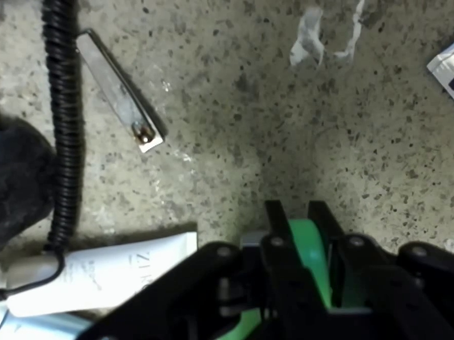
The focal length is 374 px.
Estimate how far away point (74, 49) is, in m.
0.162
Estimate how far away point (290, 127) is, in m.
0.188
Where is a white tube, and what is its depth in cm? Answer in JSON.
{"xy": [125, 271], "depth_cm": 19.3}
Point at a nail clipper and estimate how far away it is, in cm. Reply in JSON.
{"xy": [118, 91], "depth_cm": 16.7}
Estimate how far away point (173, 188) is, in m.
0.198
